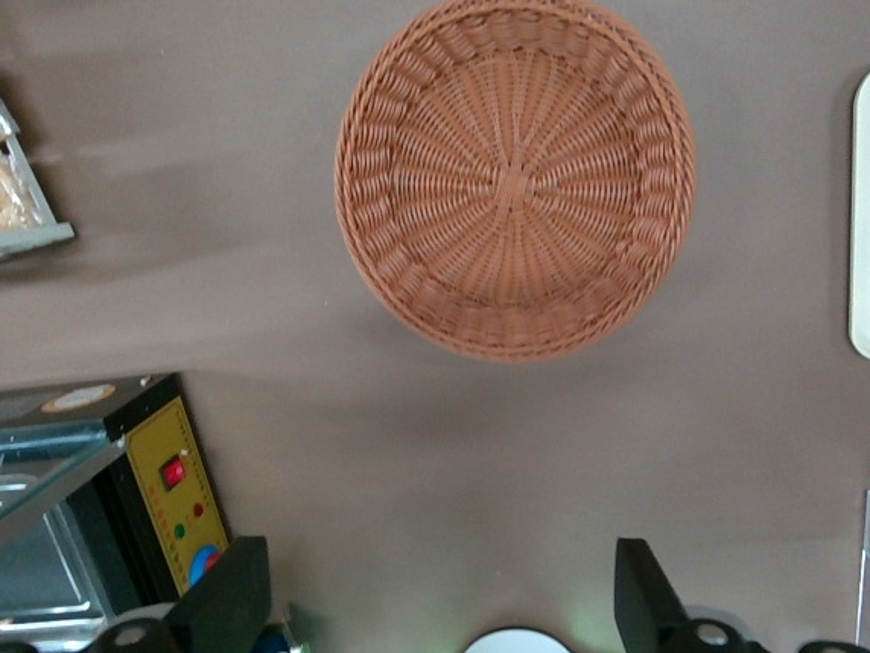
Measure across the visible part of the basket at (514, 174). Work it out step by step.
Actual span ≈ 28.7 cm
Edges: (335, 173), (694, 173)
Apparent span = 694 − 335 = 359 px
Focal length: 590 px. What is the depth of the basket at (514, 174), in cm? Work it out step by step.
Distance = focal length × actual span ÷ apparent span = 590 × 28.7 ÷ 359 = 47.2 cm
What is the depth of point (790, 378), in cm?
57.6
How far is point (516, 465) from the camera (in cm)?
62.1
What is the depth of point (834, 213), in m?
0.523
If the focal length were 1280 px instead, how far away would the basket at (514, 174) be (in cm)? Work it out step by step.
Distance = focal length × actual span ÷ apparent span = 1280 × 28.7 ÷ 359 = 102.3 cm
